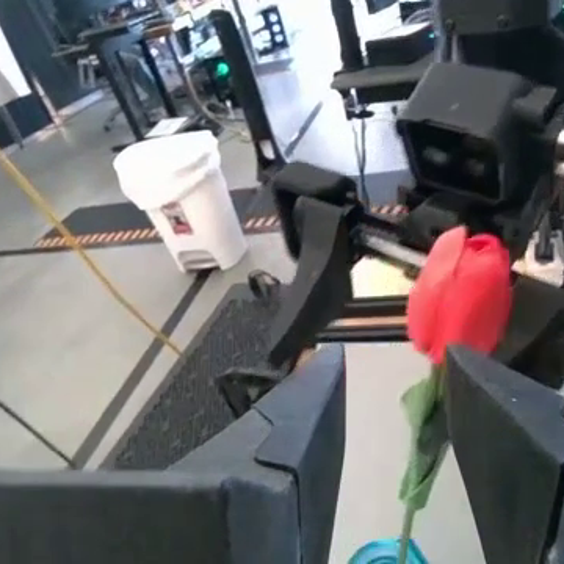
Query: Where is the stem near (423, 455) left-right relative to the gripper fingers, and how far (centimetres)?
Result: right by 1.4 centimetres
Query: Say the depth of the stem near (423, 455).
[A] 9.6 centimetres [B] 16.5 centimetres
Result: B
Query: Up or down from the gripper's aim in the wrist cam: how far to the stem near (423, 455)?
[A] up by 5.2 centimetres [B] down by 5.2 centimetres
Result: B
